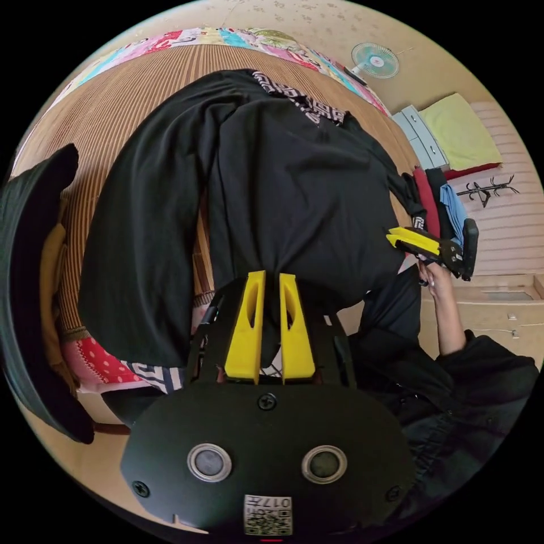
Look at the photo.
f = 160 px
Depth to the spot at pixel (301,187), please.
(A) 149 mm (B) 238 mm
B
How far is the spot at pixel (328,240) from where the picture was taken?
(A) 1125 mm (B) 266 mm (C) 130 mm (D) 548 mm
B
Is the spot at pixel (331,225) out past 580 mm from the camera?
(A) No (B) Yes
A
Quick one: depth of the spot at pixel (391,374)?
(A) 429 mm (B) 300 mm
B
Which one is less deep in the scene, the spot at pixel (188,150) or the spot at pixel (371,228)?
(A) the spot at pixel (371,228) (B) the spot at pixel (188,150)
B
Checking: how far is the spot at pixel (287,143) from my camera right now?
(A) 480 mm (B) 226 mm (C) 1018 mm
B
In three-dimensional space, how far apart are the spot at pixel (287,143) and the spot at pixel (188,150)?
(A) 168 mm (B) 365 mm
A
